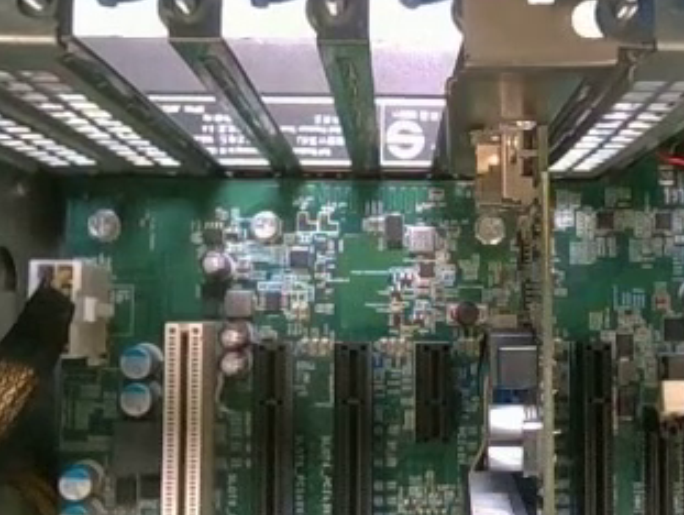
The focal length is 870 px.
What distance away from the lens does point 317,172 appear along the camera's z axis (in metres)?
0.23

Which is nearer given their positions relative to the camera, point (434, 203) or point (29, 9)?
point (29, 9)

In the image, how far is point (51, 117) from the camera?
169 millimetres

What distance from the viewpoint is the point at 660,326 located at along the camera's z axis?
0.22m

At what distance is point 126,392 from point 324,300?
5.5 cm

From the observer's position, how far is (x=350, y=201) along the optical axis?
0.23 metres

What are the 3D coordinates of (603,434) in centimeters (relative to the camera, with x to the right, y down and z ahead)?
(6.7, 4.5, 21.5)

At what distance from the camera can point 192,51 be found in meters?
0.13

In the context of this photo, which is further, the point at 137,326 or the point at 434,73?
the point at 137,326

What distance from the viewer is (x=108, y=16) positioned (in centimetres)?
12.3

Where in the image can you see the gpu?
(506, 428)

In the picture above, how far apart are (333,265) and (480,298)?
0.04 metres

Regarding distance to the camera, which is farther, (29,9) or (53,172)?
(53,172)

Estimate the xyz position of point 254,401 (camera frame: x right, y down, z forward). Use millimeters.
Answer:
(-22, 37, 224)

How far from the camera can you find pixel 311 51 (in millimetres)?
130

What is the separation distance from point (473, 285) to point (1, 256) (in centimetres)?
11.6

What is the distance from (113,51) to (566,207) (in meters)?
0.14

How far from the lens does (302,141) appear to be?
0.19 m
